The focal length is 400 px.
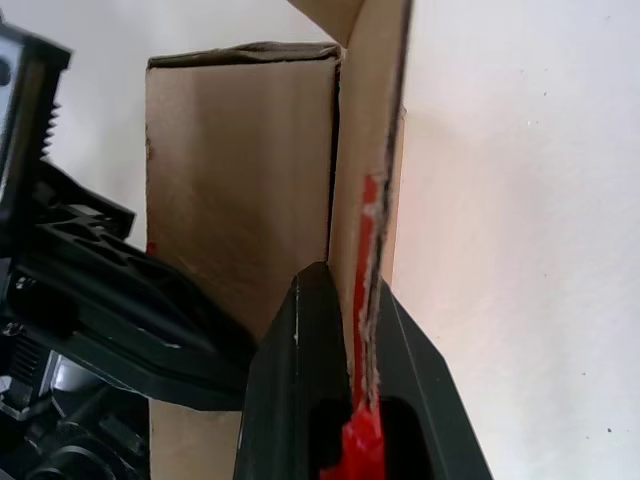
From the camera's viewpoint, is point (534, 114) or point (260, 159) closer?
point (260, 159)

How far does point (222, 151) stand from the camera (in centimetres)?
10.0

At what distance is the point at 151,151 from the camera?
103 millimetres

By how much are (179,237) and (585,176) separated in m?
0.16

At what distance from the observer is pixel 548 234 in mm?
172

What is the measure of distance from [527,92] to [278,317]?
15.5 cm

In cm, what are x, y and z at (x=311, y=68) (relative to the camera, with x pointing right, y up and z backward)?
(-0.1, 3.8, -9.0)

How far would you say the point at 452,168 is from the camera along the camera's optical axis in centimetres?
18.1

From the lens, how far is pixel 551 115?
16.6 centimetres

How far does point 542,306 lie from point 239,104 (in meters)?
0.16

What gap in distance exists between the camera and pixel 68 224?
106 millimetres

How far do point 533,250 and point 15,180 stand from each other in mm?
187

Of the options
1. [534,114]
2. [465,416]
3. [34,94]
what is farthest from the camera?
[534,114]

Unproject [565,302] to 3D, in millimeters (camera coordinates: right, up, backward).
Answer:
(111, -29, -173)

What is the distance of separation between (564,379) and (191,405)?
16.6cm

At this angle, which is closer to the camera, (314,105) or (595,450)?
(314,105)

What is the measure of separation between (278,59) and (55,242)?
7.0 centimetres

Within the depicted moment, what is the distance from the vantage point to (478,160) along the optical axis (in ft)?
0.58

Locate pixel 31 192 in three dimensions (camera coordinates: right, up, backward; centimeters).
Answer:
(-6.9, 1.1, -9.6)

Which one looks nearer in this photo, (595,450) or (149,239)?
(149,239)

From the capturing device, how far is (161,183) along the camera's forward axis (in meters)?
0.10

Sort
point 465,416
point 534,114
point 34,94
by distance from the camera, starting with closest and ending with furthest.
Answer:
point 465,416
point 34,94
point 534,114

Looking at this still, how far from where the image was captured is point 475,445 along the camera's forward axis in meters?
0.06
